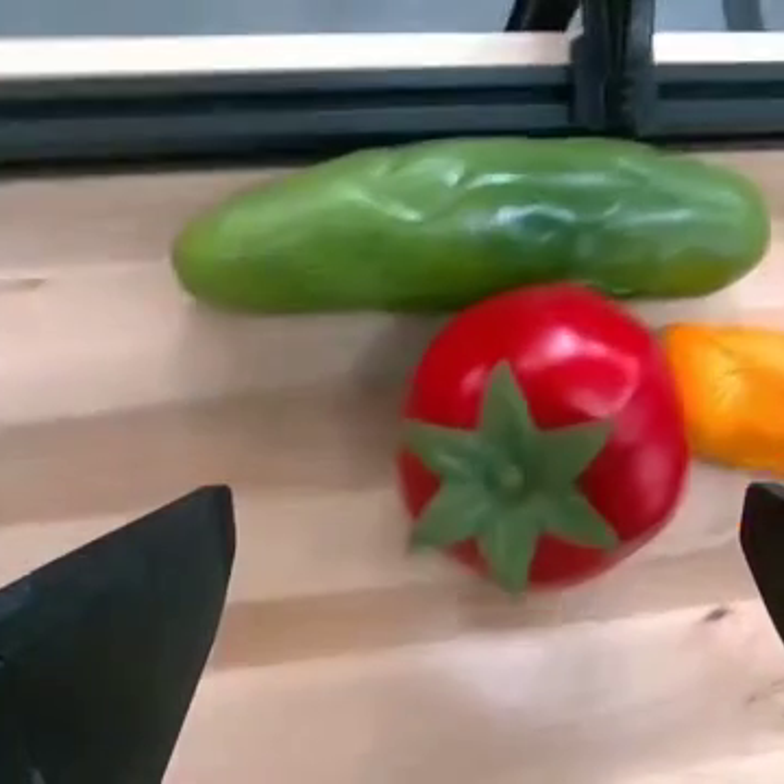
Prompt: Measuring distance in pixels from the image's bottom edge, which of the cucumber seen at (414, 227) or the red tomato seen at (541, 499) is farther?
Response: The cucumber

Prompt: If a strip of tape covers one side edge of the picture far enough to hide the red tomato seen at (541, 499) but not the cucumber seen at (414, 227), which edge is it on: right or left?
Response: Right

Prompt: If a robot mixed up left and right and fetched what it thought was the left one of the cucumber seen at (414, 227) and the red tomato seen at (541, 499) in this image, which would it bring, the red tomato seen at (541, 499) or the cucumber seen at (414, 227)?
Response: The red tomato

